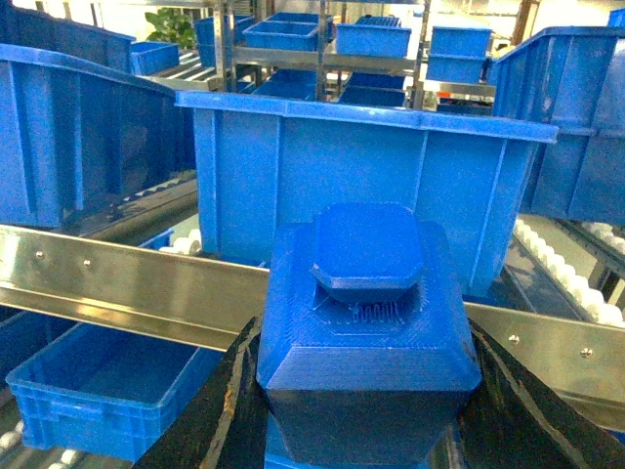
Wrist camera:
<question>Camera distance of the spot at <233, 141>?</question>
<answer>37.9 cm, roughly.</answer>
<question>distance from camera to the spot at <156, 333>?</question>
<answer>38.8 cm.</answer>
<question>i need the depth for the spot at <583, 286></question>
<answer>Its depth is about 45.1 cm.</answer>
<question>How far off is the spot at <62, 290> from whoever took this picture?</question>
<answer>Maybe 40.2 cm.</answer>
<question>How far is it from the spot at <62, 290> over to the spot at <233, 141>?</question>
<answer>23.4 cm or so.</answer>
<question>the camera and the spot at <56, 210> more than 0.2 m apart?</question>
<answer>Yes.</answer>
